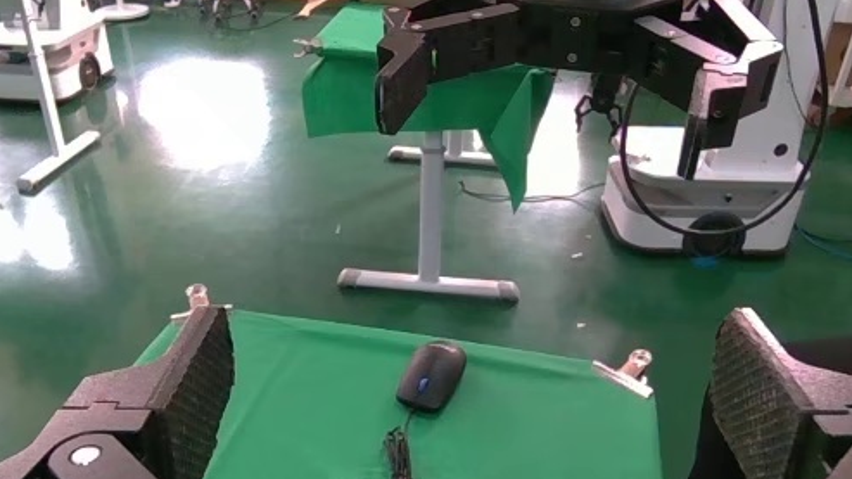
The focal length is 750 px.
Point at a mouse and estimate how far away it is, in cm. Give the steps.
Pixel: (432, 374)
Edges: (408, 363), (457, 388)
Apparent size = sqrt((457 - 408)^2 + (388 - 363)^2) = 55 px
Physical size: about 6.5 cm
Depth = focal length * physical size / apparent size = 750 * 6.5 / 55 = 88.6 cm
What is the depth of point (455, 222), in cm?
265.9
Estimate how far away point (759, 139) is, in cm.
229.1
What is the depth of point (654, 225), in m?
2.481
